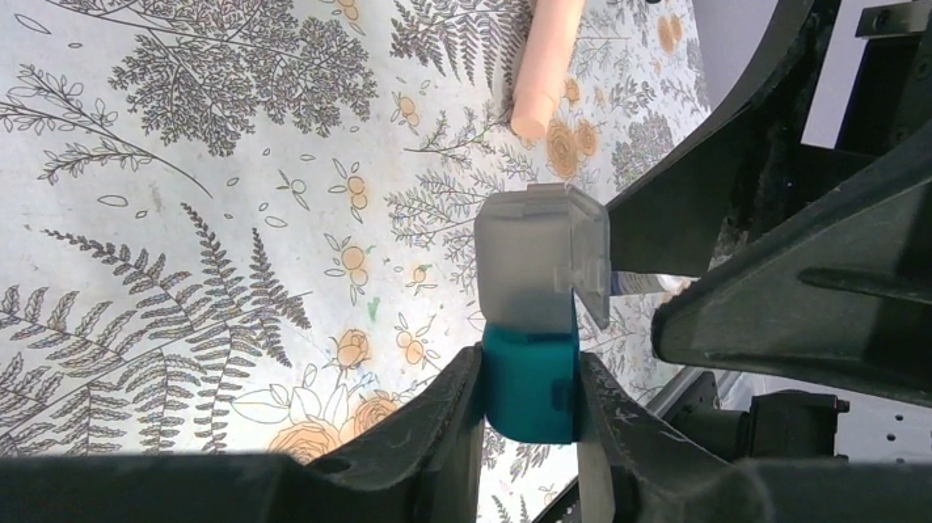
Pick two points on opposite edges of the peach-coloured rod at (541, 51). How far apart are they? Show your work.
Physical size ~ 3.1 cm
Edge pixels: (526, 47), (569, 58)
Size in the image = sqrt((569 - 526)**2 + (58 - 47)**2) = 44 px
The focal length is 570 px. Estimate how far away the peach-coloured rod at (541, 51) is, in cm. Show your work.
Depth = focal length * physical size / size in the image = 570 * 3.1 / 44 = 40.2 cm
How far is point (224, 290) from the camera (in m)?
0.225
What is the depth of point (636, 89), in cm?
54.8
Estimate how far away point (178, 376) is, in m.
0.210
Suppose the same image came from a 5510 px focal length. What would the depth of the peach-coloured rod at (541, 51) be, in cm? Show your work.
Depth = focal length * physical size / size in the image = 5510 * 3.1 / 44 = 388.2 cm
